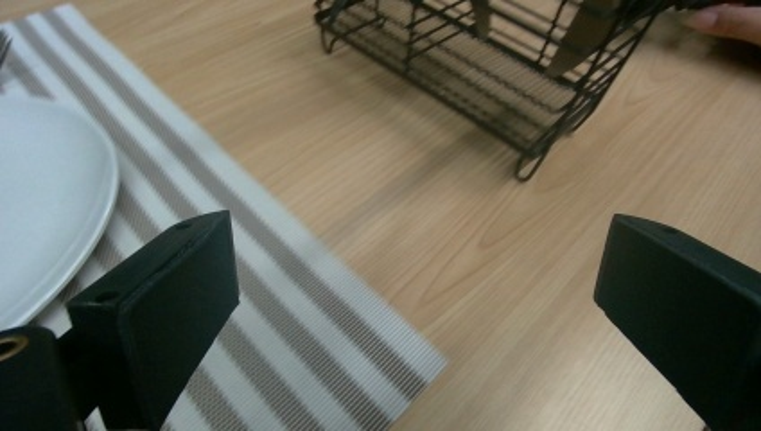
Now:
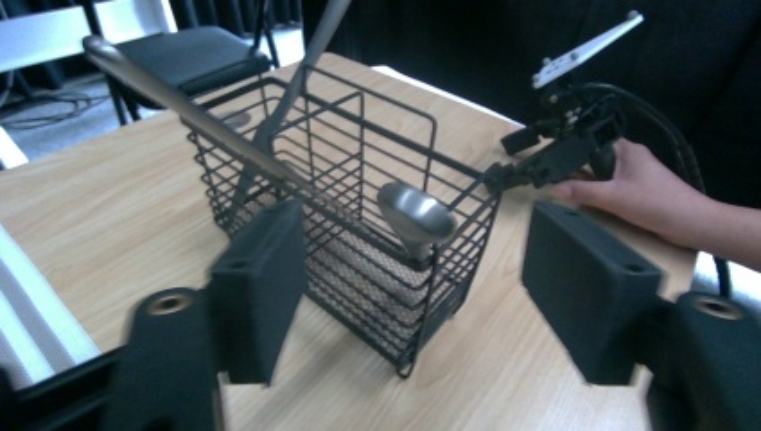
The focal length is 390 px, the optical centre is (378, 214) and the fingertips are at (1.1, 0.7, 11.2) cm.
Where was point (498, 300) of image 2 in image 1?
[619, 126]
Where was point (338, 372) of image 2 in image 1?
[451, 171]
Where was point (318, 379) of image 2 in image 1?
[431, 175]
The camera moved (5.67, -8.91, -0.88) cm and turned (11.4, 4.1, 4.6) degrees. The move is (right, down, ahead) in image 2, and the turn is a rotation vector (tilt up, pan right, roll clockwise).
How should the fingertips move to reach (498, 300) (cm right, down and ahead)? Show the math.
Match in image 1: (619, 126)
Lens distortion: small
With the camera's turn undone = (619, 126) rotated by (-11.4, -4.1, -4.6) degrees = (572, 190)
Disparity in y = 190 - 300 = -110 px
Pixels from centre = 190 - 214 = -24 px
Depth = (focal length * move down - pixels from centre * move ahead) / disparity = (390 * (-8.91) - (-24) * (-0.88)) / (-110) = (-3474.9 - 21.12) / (-110) = -3496.02 / (-110) = 31.8 cm
Right of the camera = (x - centre x) * depth / focal length = (498 - 378) * 31.8 / 390 = 9.8 cm
Down from the camera = (y - centre y) * depth / focal length = (300 - 214) * 31.8 / 390 = 7.0 cm
Offset = (right, down, depth) - fingertips = (9.8, 7.0, 31.8) - (1.1, 0.7, 11.2) = (8.7, 6.3, 20.6) cm
Between the fingers? no
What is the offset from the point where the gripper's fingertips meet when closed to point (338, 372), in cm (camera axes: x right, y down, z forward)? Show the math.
Match in image 1: (451, 171)
Lens distortion: small
With the camera's turn undone = (451, 171) rotated by (-11.4, -4.1, -4.6) degrees = (422, 244)
Disparity in y = 244 - 372 = -128 px
Pixels from centre = 244 - 214 = 30 px
Depth = (focal length * move down - pixels from centre * move ahead) / disparity = (390 * (-8.91) - 30 * (-0.88)) / (-128) = (-3474.9 - (-26.4)) / (-128) = -3448.5 / (-128) = 26.9 cm
Right of the camera = (x - centre x) * depth / focal length = (338 - 378) * 26.9 / 390 = -2.8 cm
Down from the camera = (y - centre y) * depth / focal length = (372 - 214) * 26.9 / 390 = 10.9 cm
Offset = (right, down, depth) - fingertips = (-2.8, 10.9, 26.9) - (1.1, 0.7, 11.2) = (-3.9, 10.2, 15.7) cm
Between the fingers? no
